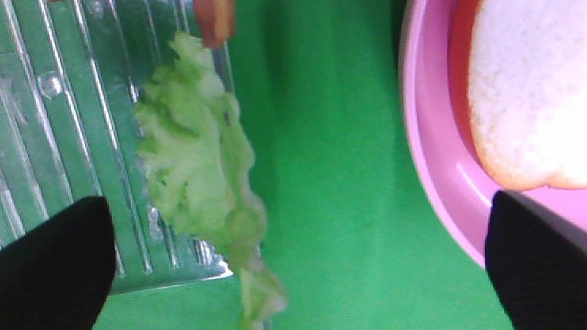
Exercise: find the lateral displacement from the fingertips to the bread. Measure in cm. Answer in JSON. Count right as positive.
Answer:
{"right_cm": 7.6}
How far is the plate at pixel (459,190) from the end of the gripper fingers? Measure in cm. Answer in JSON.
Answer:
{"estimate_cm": 8.8}
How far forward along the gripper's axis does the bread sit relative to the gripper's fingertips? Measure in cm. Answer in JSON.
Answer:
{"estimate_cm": 5.0}
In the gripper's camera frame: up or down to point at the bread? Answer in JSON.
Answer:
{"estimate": "up"}
